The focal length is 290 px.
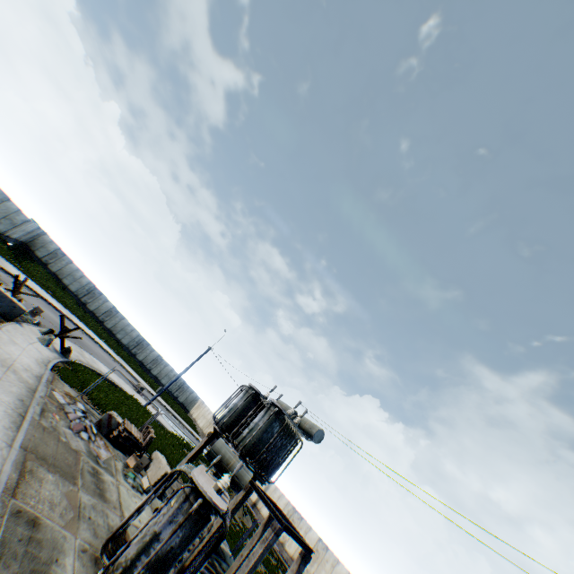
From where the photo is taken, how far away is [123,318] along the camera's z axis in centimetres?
4628

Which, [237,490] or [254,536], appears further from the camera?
[254,536]

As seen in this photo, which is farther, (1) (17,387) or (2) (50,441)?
(1) (17,387)

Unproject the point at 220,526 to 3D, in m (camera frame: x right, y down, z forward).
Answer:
(-2.51, 8.99, 10.79)

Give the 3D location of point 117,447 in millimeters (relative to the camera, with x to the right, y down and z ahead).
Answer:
(-8302, 7906, 14094)

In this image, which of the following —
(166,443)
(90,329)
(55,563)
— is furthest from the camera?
(90,329)

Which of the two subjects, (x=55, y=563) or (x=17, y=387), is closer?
(x=55, y=563)

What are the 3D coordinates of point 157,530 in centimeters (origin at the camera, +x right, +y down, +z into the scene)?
(-325, 611, 721)

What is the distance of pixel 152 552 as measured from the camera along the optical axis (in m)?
6.68

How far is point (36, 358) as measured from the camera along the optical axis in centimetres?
1409

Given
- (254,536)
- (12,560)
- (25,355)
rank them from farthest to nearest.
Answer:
(25,355), (254,536), (12,560)

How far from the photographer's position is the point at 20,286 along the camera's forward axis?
17.8m

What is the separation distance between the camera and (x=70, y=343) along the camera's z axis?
21.7 meters

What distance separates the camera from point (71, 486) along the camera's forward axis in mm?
8812

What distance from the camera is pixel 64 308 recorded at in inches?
1203

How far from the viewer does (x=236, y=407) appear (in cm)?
1566

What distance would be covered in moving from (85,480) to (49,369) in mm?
7314

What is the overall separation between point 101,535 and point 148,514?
3.86 metres

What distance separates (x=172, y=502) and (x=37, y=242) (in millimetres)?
46790

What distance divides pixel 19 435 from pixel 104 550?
4.28 metres

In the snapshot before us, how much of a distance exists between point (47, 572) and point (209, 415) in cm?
4607

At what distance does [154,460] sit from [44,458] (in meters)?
7.51

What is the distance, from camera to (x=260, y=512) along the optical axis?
30.6 m
